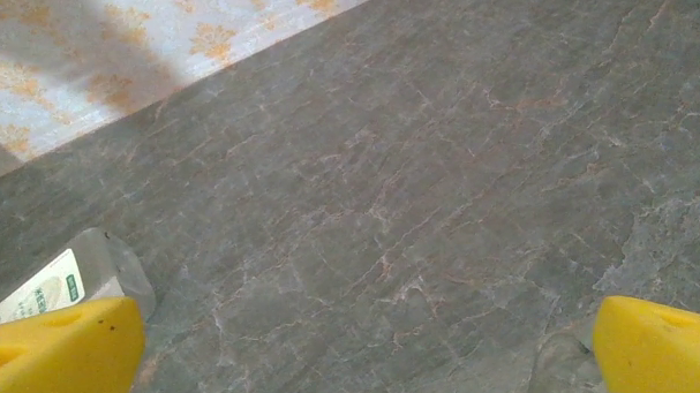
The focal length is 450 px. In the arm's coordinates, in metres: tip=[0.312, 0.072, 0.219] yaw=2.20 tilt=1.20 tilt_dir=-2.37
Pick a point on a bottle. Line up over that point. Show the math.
Bottle: at (93, 266)
Where the gripper would land: below the image
Error right in the image ≈ -0.275 m
Error up in the image ≈ 0.125 m
Image right, in the arm's axes = (cos(yaw), sin(yaw)) = (cos(2.20), sin(2.20)) = (-0.589, 0.808)
Image up, in the arm's axes = (-sin(yaw), cos(yaw)) = (-0.808, -0.589)
Move = error right * image right + error up * image up = -0.275 * (-0.589, 0.808) + 0.125 * (-0.808, -0.589) = (0.061, -0.296) m
New position = tip + move = (0.312, 0.072) + (0.061, -0.296) = (0.373, -0.224) m
Length of the move = sqrt(0.061^2 + (-0.296)^2) = 0.302 m
Lined up before moving (within 0.02 m)? 0.302 >= 0.02, so no
